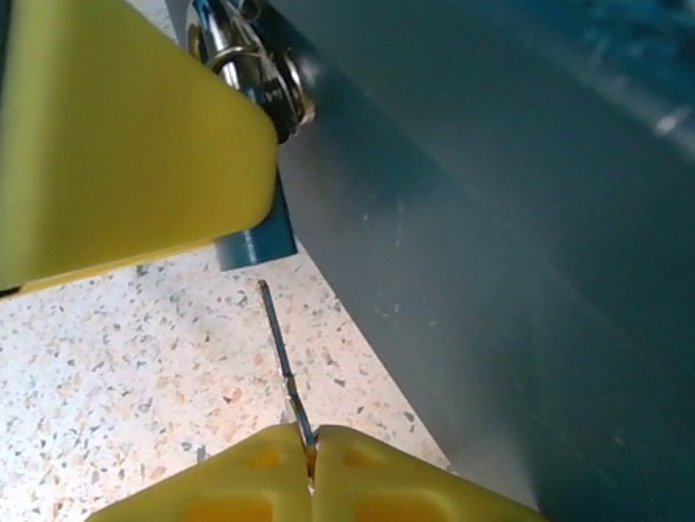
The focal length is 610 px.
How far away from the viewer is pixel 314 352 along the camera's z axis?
165 millimetres

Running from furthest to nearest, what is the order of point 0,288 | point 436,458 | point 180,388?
1. point 180,388
2. point 436,458
3. point 0,288

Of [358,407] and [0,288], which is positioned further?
[358,407]

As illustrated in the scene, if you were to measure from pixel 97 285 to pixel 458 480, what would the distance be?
173 millimetres

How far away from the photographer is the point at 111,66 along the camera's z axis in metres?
0.062

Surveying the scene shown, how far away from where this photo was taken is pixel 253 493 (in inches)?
2.86

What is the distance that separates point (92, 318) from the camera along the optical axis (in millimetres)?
207

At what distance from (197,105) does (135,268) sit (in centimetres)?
15.2

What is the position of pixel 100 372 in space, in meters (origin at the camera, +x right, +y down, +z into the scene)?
(-0.080, 0.036, 0.195)

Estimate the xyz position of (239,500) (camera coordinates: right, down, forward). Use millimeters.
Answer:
(-13, 28, 73)

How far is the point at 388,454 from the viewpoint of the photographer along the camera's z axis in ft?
0.269

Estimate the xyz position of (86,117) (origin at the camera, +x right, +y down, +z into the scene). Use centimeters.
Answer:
(-2.7, -1.5, 6.0)

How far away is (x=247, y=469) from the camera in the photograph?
7.7 cm

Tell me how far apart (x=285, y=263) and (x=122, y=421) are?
2.70 inches

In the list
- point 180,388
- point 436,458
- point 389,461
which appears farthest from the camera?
point 180,388

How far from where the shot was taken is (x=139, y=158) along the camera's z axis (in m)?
0.065

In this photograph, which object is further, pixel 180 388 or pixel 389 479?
pixel 180 388

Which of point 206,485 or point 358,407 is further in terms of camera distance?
point 358,407

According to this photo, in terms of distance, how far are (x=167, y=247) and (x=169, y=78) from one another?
0.064 ft

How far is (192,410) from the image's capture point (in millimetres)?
173

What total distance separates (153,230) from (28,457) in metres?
0.162

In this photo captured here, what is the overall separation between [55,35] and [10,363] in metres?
0.194

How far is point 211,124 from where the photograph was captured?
0.073 metres
